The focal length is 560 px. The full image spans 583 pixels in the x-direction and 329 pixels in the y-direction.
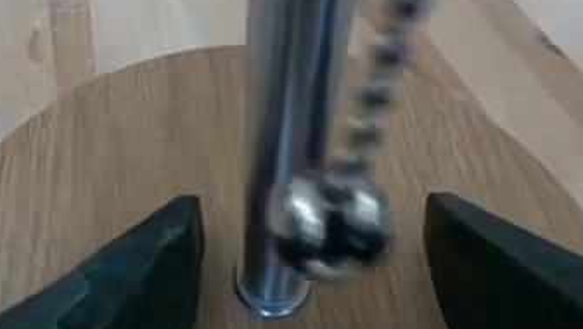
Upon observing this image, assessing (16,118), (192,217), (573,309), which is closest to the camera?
(573,309)

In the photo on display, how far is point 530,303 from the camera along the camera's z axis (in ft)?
0.238

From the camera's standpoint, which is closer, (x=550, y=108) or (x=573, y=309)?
(x=573, y=309)

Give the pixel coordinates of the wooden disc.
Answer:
(57, 205)

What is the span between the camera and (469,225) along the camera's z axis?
0.288 ft

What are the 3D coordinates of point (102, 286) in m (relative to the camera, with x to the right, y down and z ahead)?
(-0.023, 0.015, 0.067)

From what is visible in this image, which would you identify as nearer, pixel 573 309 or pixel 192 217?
pixel 573 309

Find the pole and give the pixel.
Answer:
(300, 30)

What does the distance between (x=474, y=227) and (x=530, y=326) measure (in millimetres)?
18

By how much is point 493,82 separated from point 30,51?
0.542ft

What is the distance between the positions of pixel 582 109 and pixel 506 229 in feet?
0.402

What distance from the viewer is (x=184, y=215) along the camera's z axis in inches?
3.64

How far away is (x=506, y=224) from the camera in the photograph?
89mm

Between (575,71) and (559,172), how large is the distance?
0.168 ft

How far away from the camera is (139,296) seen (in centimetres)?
6.8

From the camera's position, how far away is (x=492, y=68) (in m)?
0.199

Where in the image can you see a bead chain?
(405, 49)

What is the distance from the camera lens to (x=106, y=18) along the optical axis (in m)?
0.206

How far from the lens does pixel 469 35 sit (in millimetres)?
210

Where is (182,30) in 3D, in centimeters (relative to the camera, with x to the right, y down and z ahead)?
(-4.1, -5.1, 20.3)
